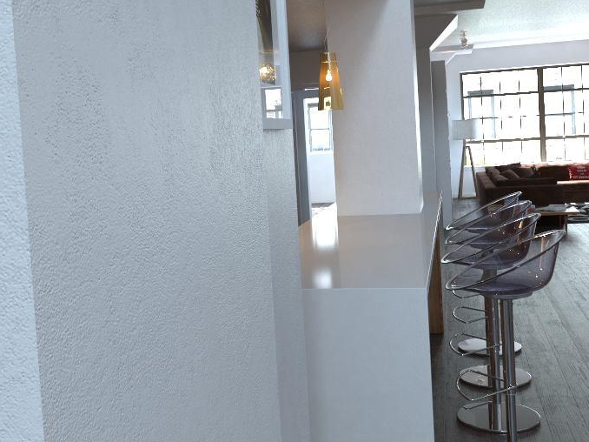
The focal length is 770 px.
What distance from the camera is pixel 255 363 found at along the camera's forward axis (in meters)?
0.95

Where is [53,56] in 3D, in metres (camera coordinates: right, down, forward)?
(-0.15, -0.10, 0.48)

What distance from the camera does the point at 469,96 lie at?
16083 millimetres

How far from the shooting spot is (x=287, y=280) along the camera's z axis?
1.62 meters

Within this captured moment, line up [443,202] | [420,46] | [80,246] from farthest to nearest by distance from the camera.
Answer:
[443,202] → [420,46] → [80,246]

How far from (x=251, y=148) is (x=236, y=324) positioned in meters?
0.23

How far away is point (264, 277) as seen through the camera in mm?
1008

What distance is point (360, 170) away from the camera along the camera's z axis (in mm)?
5616

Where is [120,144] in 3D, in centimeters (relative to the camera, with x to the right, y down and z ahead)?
(-13, -6, 58)

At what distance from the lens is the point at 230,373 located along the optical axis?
0.85 m

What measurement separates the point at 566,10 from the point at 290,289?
34.4 ft

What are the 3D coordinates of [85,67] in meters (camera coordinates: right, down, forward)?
(-0.15, -0.11, 0.52)

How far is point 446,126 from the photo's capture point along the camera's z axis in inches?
439

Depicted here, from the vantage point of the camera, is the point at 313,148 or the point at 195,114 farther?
the point at 313,148

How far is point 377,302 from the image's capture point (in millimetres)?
3029

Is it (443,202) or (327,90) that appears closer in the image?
(327,90)

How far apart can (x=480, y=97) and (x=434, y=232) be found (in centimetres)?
1217

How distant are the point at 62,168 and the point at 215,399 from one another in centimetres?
38

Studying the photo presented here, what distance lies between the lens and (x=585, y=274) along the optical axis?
7.47 m

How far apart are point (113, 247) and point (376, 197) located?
201 inches

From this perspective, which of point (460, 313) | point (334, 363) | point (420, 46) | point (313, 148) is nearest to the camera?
point (334, 363)

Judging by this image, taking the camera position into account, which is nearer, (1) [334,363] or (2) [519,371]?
(1) [334,363]

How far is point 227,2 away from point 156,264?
0.37 meters
